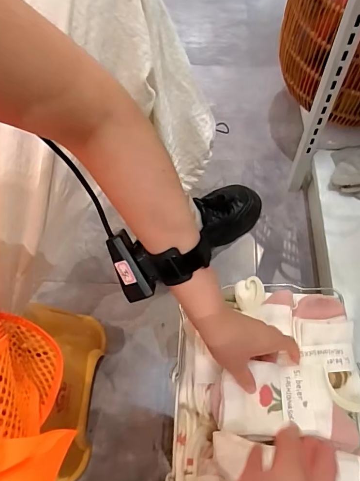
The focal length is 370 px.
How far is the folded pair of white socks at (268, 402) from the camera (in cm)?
42.0
